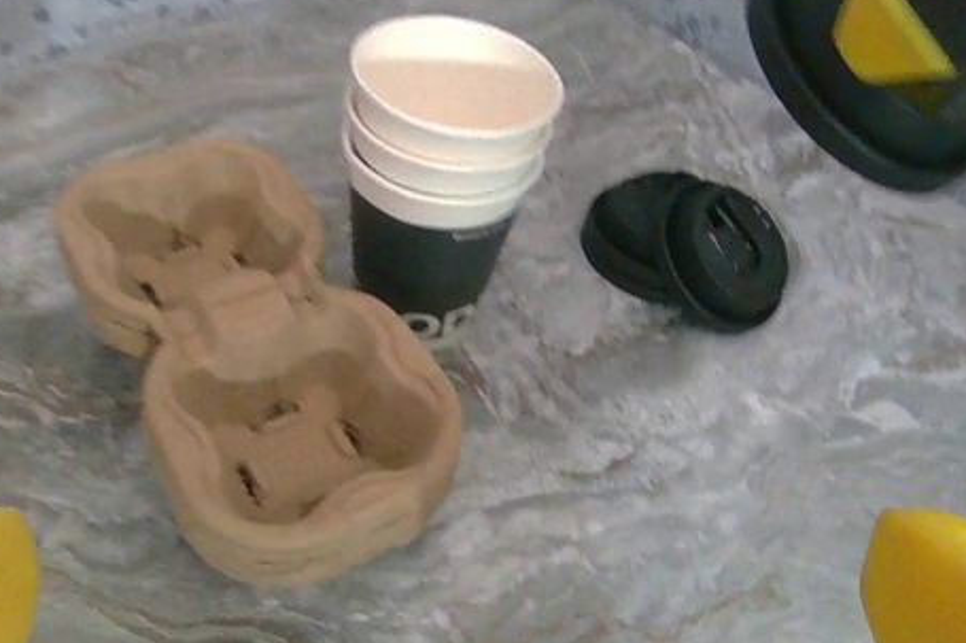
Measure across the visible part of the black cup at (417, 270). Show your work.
True span ≈ 6.3 cm
Opposite edges: (352, 260), (487, 282)
Span in the image = √((487 - 352)² + (282 - 260)²) = 137 px
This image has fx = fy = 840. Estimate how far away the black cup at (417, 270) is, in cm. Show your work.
Distance = focal length × true span / span in the image = 840 × 6.3 / 137 = 38.6 cm
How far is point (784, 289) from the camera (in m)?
0.454
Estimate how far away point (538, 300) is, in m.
0.455
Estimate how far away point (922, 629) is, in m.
0.083
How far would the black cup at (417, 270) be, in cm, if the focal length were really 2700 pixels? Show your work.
Distance = focal length × true span / span in the image = 2700 × 6.3 / 137 = 124.2 cm
